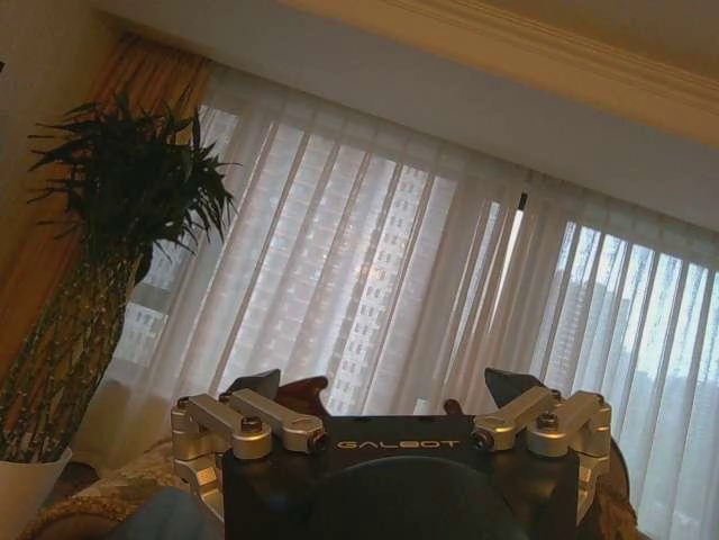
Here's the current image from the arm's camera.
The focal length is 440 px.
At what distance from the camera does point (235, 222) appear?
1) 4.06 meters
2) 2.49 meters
2
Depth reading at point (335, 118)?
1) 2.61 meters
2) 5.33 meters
1
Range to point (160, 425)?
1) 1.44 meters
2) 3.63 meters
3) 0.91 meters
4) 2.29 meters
4
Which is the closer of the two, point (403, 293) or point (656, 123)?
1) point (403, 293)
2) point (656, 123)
2
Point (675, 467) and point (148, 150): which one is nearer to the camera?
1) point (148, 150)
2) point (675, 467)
1
